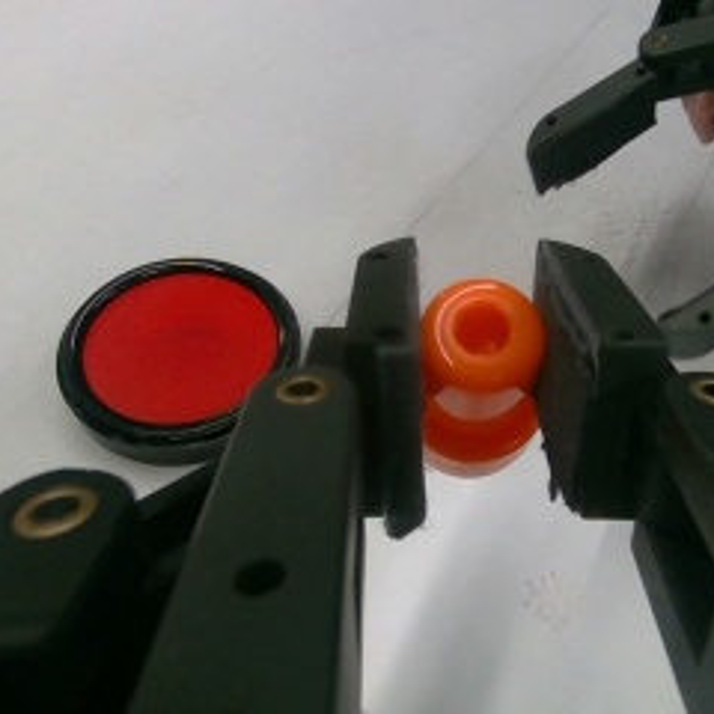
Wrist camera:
Quick one: depth of the orange knob? 0.104 metres
What's the camera's distance to the red disc? 0.190 metres
To pick up the red disc, how wide is it across? 0.054 metres
how far the red disc at pixel (179, 352) from the orange knob at pixel (480, 319) 0.119 metres
